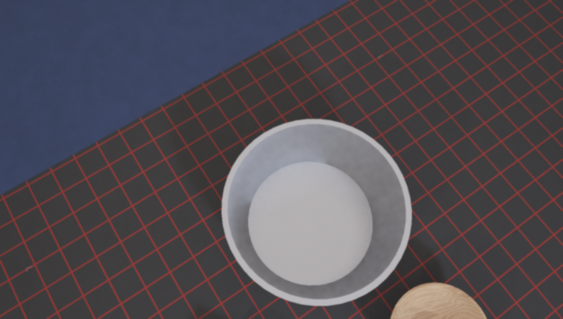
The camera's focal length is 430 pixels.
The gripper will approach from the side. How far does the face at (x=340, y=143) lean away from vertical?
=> around 11 deg
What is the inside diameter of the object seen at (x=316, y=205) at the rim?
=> around 13.8 cm
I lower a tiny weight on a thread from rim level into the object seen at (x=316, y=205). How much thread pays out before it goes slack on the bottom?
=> around 5.8 cm
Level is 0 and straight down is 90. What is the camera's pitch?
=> around 70 deg
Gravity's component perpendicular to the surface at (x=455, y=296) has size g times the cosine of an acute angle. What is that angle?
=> around 58 deg
